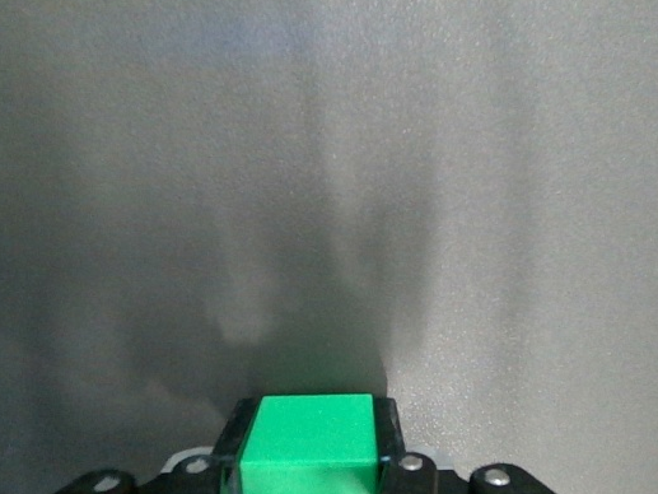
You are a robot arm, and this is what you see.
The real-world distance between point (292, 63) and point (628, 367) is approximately 14.4cm.
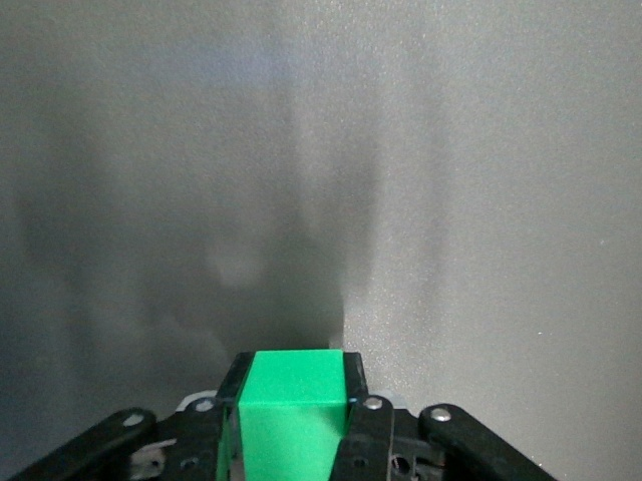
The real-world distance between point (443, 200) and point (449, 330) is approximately 6.0cm.
